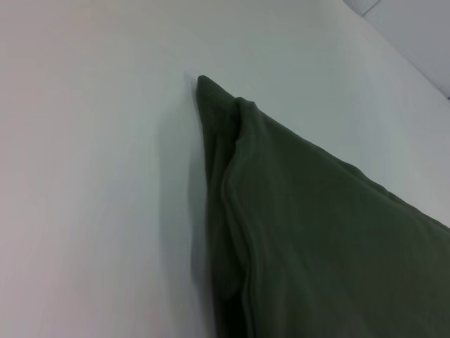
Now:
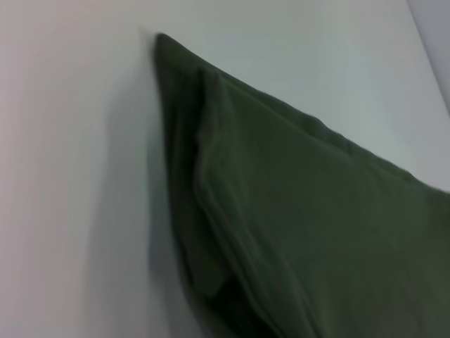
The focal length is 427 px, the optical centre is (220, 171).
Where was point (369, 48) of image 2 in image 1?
[437, 173]
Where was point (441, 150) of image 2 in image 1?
out of view
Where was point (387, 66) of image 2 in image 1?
out of view
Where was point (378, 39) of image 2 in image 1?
[445, 164]
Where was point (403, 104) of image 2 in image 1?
out of view
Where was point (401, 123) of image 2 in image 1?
out of view
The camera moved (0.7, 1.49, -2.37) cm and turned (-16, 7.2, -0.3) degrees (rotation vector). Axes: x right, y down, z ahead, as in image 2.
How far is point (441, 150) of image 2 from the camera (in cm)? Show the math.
Same point in image 1: out of view, so can't triangulate
Depth by eye: about 76.3 cm
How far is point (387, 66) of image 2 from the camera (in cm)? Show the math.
Same point in image 1: out of view, so can't triangulate
Depth by eye: about 69.3 cm
